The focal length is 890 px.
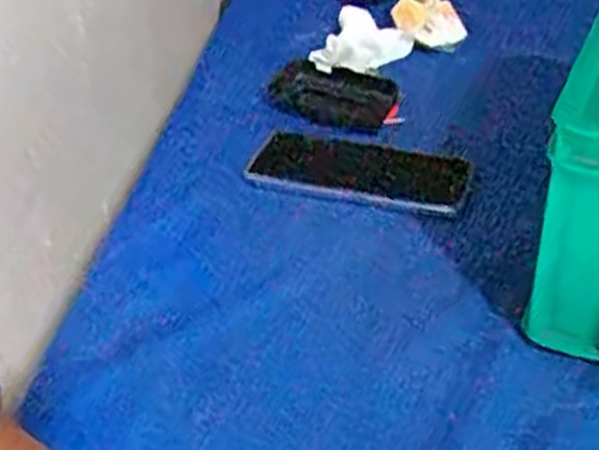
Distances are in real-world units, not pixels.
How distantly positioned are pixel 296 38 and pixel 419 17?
137 millimetres

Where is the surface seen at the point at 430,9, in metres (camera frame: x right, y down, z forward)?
(0.133, -0.219, 0.905)

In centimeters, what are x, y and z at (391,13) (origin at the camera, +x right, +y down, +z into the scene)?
(9.6, -22.2, 93.6)

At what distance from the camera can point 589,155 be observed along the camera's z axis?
44.3cm

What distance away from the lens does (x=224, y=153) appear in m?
0.717

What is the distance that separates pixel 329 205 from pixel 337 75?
0.610ft

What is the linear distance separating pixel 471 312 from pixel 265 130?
24.6cm

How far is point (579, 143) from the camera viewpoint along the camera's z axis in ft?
1.455

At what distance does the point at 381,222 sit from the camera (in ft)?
2.065

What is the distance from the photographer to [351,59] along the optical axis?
807mm

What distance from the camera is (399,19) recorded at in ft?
3.147

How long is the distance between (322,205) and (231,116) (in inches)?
5.45

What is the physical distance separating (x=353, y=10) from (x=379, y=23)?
3.6 centimetres

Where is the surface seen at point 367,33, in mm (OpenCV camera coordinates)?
(68, -194, 901)

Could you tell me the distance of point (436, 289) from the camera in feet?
1.927

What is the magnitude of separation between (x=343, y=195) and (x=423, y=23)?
33.8 cm

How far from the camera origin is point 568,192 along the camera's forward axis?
47.6cm

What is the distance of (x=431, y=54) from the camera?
881 mm
